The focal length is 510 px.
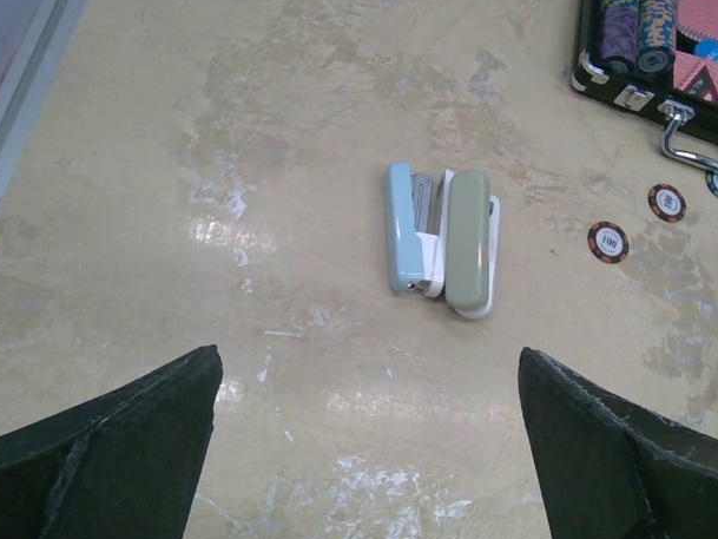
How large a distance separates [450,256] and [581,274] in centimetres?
13.5

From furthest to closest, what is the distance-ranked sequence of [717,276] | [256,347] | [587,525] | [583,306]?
[717,276] → [583,306] → [256,347] → [587,525]

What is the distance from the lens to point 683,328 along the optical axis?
0.42 meters

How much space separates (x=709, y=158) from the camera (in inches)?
18.51

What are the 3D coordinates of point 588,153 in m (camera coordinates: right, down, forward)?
(0.219, -0.110, 0.465)

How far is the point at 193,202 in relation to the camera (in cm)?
38.9

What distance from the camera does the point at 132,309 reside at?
357mm

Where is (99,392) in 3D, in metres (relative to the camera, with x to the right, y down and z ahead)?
(-0.166, 0.079, 0.336)

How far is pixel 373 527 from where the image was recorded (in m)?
0.33

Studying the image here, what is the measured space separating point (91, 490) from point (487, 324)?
1.112ft

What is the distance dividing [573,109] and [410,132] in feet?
0.57

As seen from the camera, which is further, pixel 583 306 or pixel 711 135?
pixel 711 135

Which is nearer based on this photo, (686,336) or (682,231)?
(686,336)

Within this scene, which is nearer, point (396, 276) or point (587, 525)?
point (587, 525)

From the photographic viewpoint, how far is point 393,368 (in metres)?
0.37

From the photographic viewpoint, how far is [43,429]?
90 mm

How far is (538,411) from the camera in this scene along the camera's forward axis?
0.12m

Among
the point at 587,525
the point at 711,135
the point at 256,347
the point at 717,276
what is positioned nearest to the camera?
the point at 587,525

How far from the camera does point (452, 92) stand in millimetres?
463

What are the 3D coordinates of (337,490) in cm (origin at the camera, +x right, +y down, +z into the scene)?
(-1.4, 14.7, 33.7)

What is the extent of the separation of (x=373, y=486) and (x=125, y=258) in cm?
23.3

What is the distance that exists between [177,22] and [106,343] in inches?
10.79

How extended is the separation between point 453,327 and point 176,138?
0.852ft
